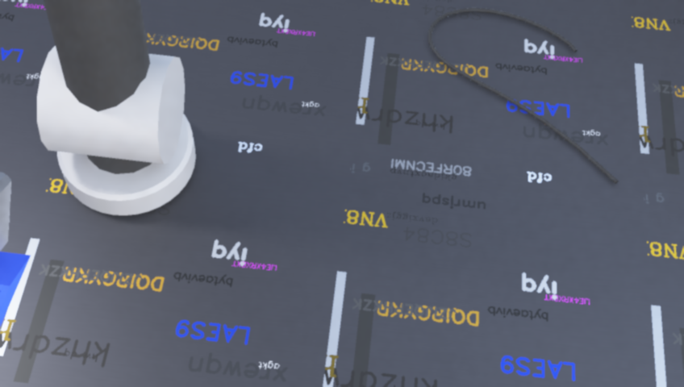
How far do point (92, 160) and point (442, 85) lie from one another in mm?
378

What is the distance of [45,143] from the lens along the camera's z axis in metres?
0.898

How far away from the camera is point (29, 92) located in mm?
1044

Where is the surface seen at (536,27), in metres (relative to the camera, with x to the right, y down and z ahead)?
(0.220, -0.189, 1.110)

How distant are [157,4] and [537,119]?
445 millimetres

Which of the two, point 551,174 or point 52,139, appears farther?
point 551,174

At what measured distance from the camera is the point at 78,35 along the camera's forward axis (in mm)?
798

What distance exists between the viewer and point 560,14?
1123 millimetres

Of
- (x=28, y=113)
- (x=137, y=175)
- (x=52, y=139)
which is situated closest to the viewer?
(x=52, y=139)

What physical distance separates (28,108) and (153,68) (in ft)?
0.733

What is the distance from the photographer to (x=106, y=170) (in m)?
0.949

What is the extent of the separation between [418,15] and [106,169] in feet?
1.311

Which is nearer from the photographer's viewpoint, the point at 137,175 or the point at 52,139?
the point at 52,139

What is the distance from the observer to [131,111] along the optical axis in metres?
0.868

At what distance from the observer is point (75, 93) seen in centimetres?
86.3

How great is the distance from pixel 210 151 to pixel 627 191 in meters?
0.427

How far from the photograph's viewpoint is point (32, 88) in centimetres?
104.7

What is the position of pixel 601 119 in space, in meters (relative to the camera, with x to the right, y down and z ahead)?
(0.276, -0.079, 1.043)

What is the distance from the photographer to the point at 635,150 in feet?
3.356

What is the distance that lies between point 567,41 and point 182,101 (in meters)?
0.437

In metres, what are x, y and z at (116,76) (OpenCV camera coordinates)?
(-0.193, -0.101, 0.842)

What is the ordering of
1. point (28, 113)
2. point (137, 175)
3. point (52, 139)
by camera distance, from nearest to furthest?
point (52, 139) → point (137, 175) → point (28, 113)
